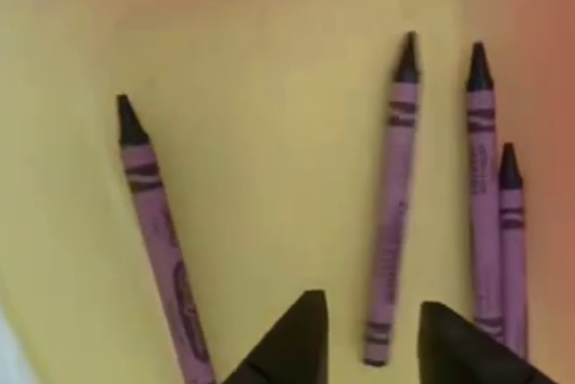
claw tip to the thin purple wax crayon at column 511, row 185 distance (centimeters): 8
